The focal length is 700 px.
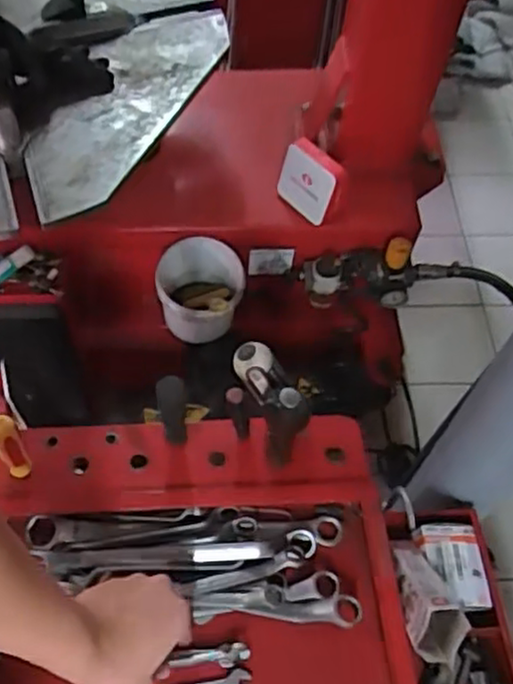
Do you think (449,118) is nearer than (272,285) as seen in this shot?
No

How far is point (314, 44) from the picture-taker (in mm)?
1446

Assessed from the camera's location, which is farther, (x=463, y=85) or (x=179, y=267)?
(x=463, y=85)

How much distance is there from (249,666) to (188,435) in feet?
0.669

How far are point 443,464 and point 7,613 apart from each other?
0.426 meters

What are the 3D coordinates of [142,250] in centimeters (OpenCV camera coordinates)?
(-17.4, -13.8, 104.4)

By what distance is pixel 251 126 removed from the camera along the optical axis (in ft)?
3.813

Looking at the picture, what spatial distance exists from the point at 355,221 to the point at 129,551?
642 millimetres

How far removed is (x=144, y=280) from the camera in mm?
1087

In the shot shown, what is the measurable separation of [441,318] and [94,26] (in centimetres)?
104.1

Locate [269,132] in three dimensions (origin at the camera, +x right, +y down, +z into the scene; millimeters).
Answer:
(17, -339, 1150)

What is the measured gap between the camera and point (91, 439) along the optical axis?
64.6cm

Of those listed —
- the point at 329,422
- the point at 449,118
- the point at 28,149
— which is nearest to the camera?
the point at 329,422

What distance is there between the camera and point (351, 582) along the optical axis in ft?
2.087

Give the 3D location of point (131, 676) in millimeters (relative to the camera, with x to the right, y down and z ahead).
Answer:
(-89, 237, 484)

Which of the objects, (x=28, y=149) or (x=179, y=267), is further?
(x=179, y=267)

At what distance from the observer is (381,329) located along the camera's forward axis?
1.120 meters

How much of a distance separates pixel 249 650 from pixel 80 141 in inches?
24.86

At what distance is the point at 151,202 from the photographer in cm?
124.3

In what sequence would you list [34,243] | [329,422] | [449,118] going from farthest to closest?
[449,118] → [34,243] → [329,422]

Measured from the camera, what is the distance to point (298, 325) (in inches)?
45.52

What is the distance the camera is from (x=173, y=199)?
4.050ft

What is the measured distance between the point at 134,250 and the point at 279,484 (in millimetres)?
537
